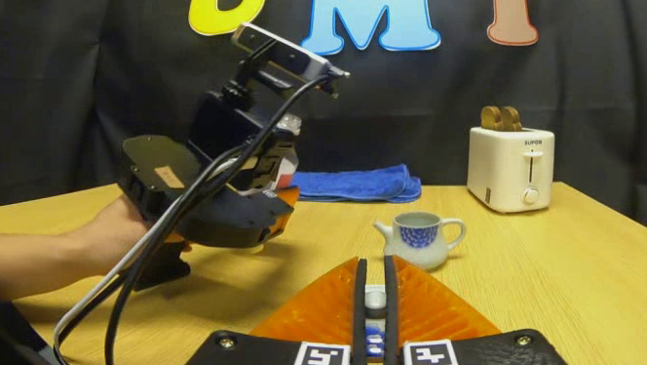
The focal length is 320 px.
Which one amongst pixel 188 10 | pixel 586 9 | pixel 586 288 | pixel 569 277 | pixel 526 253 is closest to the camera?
pixel 586 288

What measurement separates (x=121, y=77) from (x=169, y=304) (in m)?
0.86

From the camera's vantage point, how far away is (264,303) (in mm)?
305

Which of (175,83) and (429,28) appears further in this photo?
(175,83)

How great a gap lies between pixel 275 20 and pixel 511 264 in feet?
2.60

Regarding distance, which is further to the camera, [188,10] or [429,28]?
[188,10]

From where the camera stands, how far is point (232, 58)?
0.75m

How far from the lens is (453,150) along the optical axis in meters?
0.70

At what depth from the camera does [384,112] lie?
70.7cm

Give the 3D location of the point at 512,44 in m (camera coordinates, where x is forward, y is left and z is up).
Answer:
(0.588, -0.460, 0.370)

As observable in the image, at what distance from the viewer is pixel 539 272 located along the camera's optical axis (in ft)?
0.96

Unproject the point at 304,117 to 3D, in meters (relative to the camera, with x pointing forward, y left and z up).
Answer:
(0.762, 0.049, 0.181)

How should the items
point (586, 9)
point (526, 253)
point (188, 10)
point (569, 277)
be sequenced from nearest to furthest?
point (569, 277) < point (526, 253) < point (586, 9) < point (188, 10)

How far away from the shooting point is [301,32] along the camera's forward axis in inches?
27.39

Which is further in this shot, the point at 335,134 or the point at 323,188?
the point at 335,134

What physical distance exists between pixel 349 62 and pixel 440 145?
31.8 cm

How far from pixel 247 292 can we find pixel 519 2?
35.21 inches

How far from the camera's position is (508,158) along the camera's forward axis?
0.46m

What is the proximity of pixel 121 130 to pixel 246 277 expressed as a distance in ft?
2.52

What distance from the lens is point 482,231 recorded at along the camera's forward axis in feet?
1.44

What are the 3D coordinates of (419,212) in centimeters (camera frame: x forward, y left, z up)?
(39.7, -12.4, -4.8)

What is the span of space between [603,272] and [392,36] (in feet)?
2.25

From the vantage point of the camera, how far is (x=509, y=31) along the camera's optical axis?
0.58 meters
